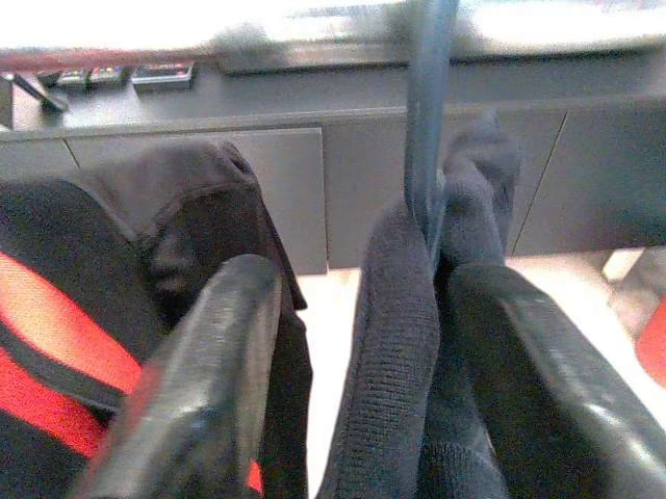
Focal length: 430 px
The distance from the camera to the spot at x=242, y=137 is 60 centimetres.
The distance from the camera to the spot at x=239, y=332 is 7 centimetres.
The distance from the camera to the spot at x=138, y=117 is 58 centimetres.
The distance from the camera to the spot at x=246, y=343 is 7 centimetres.
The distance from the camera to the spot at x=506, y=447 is 7 centimetres.
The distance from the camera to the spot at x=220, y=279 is 8 centimetres.
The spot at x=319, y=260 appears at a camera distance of 81 centimetres.
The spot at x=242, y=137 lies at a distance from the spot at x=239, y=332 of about 57 centimetres.
